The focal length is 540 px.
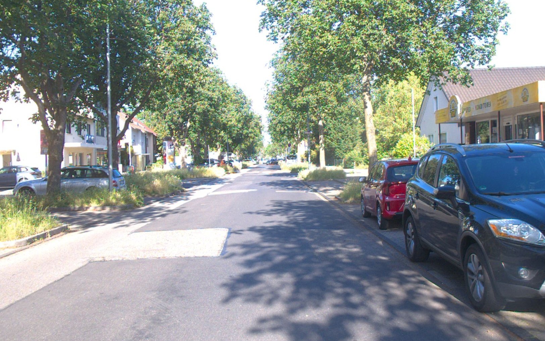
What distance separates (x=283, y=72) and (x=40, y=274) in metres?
31.1

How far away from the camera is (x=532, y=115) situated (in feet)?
80.4

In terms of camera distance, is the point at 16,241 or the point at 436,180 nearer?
the point at 436,180

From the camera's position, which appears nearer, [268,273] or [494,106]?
[268,273]

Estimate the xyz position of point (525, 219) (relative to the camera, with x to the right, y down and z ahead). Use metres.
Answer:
(2.42, 0.45, 5.16)

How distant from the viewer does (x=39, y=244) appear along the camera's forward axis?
11.3 metres

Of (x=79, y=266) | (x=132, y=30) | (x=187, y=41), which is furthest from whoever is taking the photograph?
(x=187, y=41)

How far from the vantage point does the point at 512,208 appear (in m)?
5.34

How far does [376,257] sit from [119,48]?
1913cm

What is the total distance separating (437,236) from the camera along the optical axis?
7004mm

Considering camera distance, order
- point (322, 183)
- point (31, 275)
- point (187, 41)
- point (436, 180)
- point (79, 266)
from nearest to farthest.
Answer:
point (436, 180)
point (31, 275)
point (79, 266)
point (187, 41)
point (322, 183)

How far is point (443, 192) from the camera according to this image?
6257mm

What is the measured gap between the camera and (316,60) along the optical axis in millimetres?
20987

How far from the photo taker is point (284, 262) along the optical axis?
315 inches

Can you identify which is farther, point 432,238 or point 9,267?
point 9,267

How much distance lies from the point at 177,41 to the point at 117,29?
377 centimetres

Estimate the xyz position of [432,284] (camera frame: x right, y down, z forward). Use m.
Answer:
(2.01, 1.35, 6.78)

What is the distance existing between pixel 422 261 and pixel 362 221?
5.17 meters

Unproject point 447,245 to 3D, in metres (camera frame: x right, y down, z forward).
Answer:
(2.15, 0.87, 6.63)

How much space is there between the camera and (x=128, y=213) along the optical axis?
1743 cm

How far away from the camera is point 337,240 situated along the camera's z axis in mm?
10354

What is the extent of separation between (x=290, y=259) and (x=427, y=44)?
12650 millimetres

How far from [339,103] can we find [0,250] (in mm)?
28770
